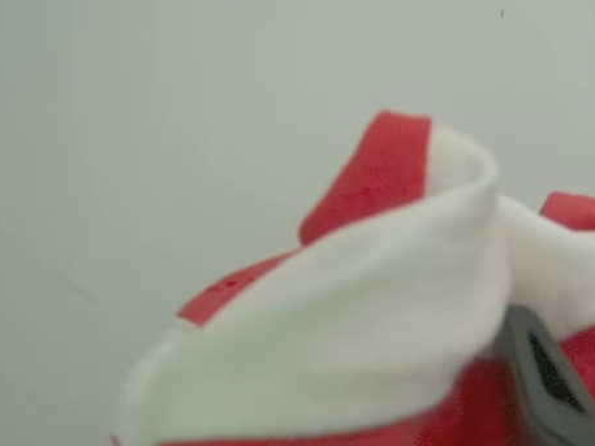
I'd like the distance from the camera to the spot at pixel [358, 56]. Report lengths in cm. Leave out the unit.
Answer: 57.1
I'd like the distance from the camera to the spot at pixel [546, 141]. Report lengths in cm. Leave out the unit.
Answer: 69.0
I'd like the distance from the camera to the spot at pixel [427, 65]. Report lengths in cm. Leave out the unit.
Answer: 60.1
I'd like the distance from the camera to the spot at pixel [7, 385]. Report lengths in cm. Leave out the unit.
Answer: 56.8
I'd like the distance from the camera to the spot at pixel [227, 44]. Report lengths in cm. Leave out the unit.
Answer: 52.8
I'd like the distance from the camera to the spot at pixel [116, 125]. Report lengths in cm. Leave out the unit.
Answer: 51.9
